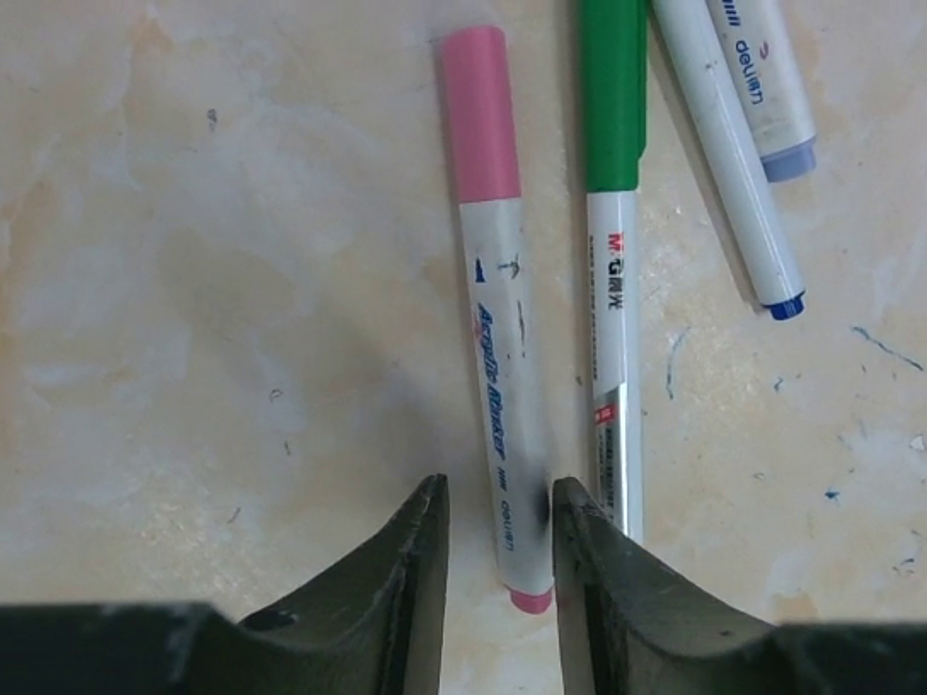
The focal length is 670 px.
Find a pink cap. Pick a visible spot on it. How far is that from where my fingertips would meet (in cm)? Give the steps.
Where the fingertips would meet: pixel (503, 495), depth ≈ 14.9 cm
Pink cap: pixel (474, 51), depth ≈ 12.2 cm
Forward = object depth − fingertip depth = 12.2 − 14.9 = -2.7 cm
Right of the fingertips ≈ -0.6 cm
Down from the fingertips ≈ -8.5 cm
Straight-line distance = √(forward² + right² + down²) = √((-2.7)² + (-0.6)² + (-8.5)²) = 8.9 cm
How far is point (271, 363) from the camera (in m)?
0.14
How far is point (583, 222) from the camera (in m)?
0.14
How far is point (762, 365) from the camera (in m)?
0.16
